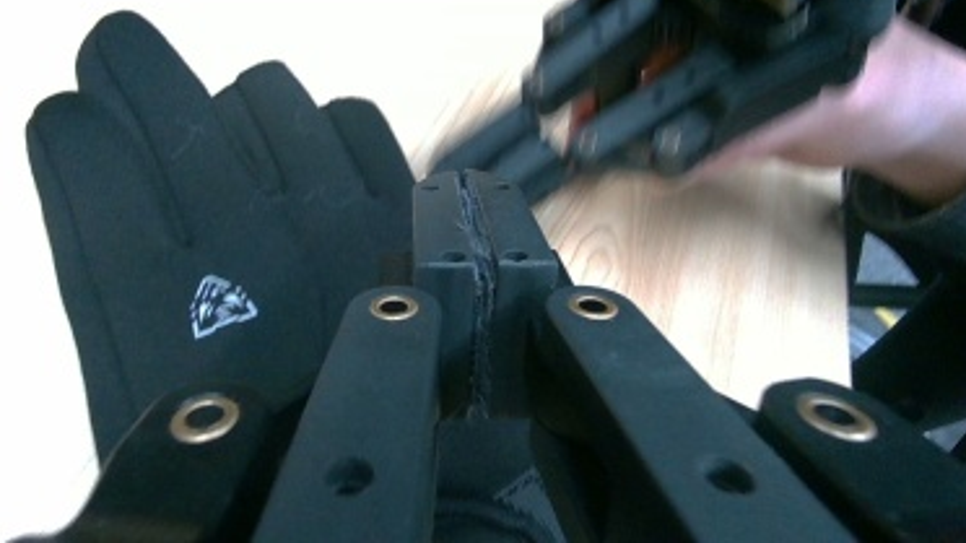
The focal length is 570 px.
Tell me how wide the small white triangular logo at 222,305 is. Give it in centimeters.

1.6cm

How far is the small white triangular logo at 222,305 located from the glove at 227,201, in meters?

Somewhere around 0.036m.

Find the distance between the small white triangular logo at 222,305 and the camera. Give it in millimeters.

Roughly 163mm.

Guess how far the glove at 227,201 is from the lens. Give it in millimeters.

Estimated at 181mm.

